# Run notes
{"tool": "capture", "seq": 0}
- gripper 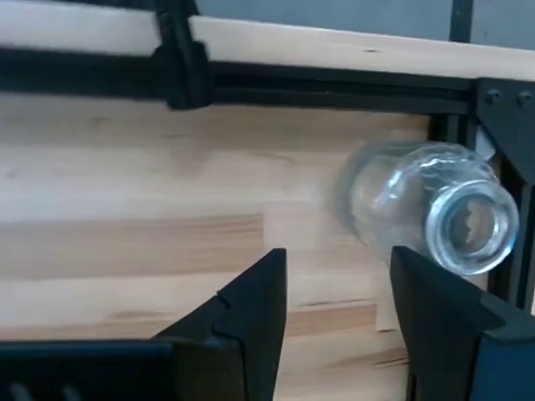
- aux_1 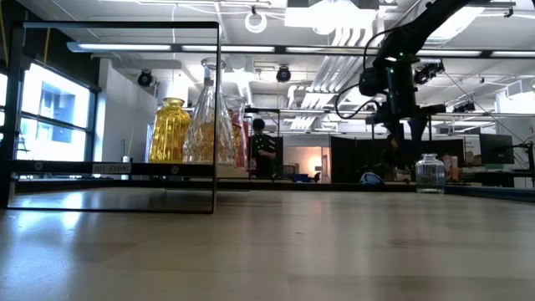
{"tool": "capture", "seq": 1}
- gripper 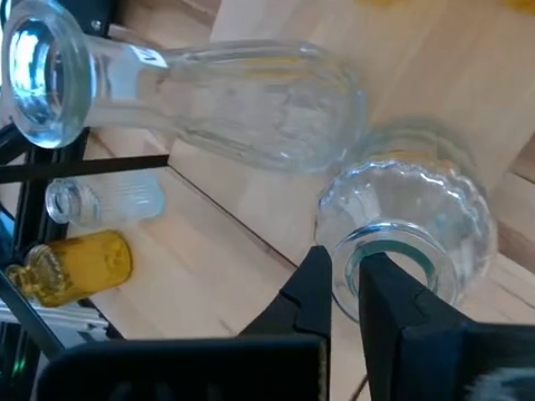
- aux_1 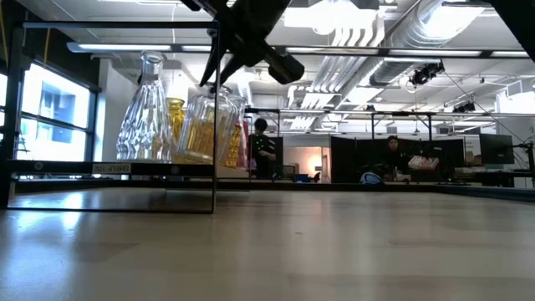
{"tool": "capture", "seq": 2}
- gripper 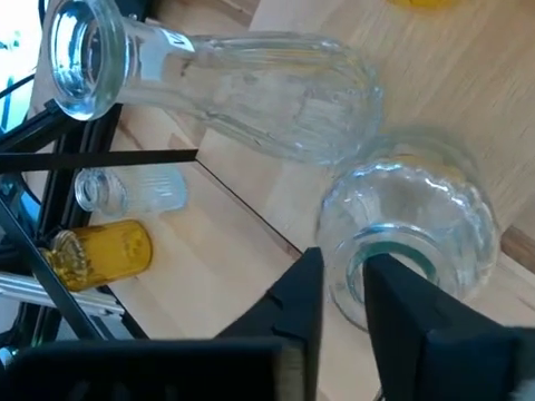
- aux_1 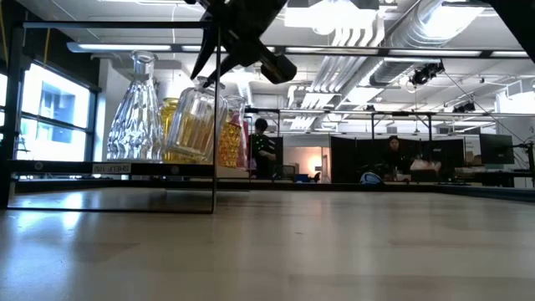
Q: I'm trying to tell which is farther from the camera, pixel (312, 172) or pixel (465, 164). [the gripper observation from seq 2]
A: Pixel (312, 172) is the farther one.
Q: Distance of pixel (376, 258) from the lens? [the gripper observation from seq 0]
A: Its depth is about 228 millimetres.
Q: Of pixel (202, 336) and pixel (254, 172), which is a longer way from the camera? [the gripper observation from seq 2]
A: Looks like pixel (202, 336).
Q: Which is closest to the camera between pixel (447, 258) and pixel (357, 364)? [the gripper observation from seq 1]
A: Pixel (447, 258) is closest.
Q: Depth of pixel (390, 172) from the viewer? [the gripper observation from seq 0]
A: It's roughly 151 millimetres from the lens.
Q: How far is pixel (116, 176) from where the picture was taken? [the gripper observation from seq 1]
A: The camera is 346 millimetres from pixel (116, 176).
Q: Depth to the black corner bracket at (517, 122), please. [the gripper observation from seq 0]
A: Depth: 197 millimetres.
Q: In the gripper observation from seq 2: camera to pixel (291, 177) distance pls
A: Maybe 236 millimetres.
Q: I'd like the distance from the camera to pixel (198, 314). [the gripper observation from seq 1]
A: Roughly 359 millimetres from the viewpoint.
